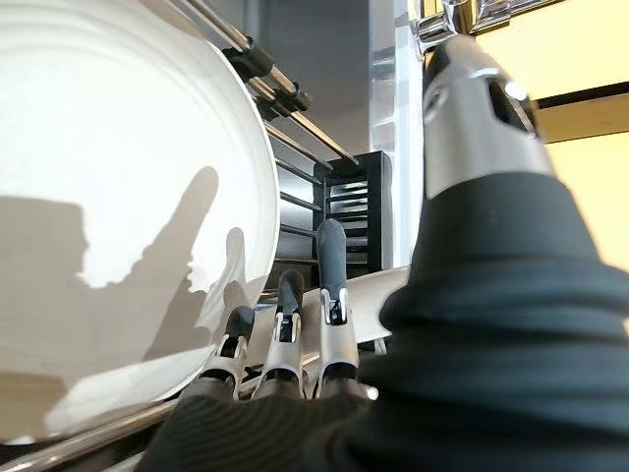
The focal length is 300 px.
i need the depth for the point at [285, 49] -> 35.5 cm.
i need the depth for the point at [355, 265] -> 34.0 cm.
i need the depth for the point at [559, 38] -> 35.2 cm.
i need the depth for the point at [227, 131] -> 19.2 cm.
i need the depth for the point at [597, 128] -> 33.0 cm.
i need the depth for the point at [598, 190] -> 32.5 cm.
